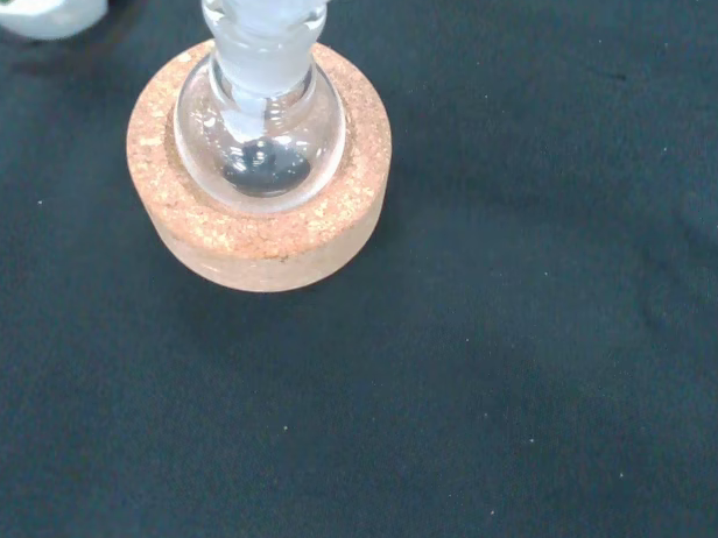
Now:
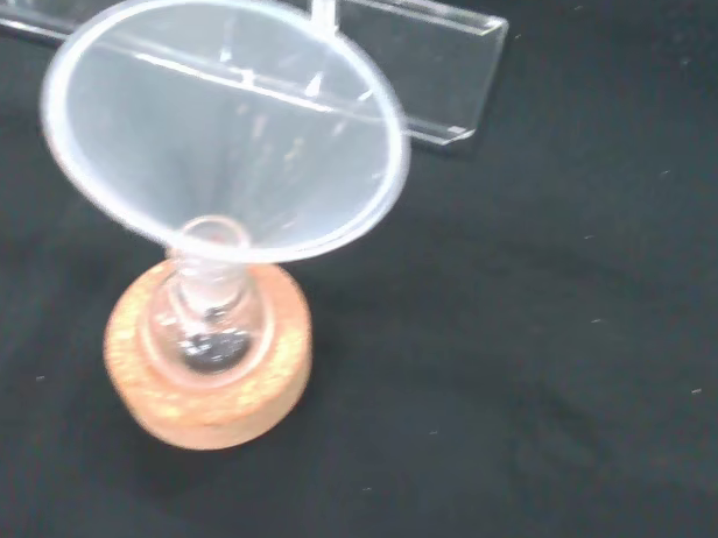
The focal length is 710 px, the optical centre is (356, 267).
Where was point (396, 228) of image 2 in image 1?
[463, 16]
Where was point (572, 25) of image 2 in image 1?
out of view
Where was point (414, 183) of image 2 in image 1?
out of view
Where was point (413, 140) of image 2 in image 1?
out of view
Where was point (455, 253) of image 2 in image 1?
[539, 46]
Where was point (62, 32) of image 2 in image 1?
out of view
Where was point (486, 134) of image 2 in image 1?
out of view
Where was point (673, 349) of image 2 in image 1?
out of view
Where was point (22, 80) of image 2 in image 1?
out of view
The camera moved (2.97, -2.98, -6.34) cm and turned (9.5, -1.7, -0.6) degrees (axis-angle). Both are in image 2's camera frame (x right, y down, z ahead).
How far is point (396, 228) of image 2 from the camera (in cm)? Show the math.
In image 1: (463, 16)
Lens distortion: small
Corrected for the turn = (463, 16) rotated by (-9.5, 1.7, 0.6) degrees = (482, 143)
Shift in x = 482 - 396 = 86 px
Pixels from centre = 482 - 356 = 126 px
Depth = (focal length * move right - pixels from centre * move ahead) / shift = (710 * 2.97 - 126 * (-6.34)) / 86 = (2108.7 - (-798.84)) / 86 = 2907.54 / 86 = 33.8 cm
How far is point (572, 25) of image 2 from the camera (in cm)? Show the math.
In image 1: out of view, so can't triangulate
Estimated depth ≈ 42.9 cm
